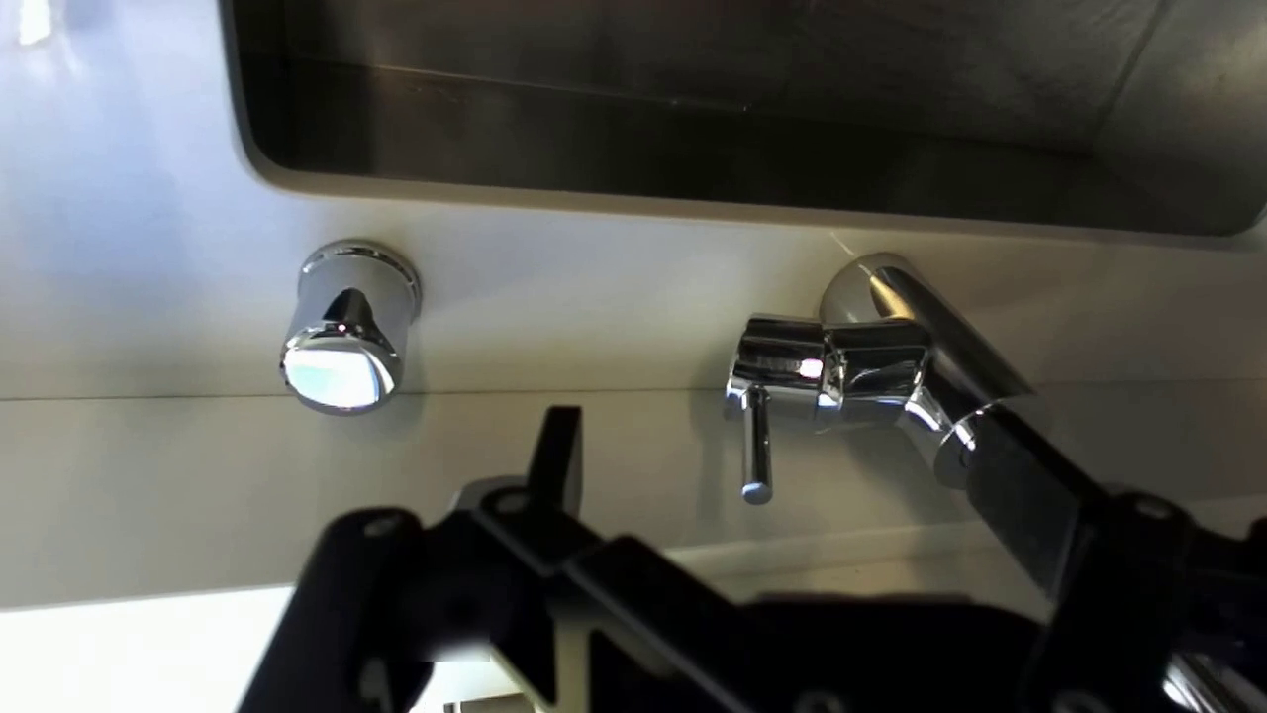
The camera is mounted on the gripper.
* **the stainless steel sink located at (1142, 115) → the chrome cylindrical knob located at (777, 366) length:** 43cm
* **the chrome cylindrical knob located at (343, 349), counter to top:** 6cm
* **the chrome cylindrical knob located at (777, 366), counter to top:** 12cm
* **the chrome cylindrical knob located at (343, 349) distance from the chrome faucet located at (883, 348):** 21cm
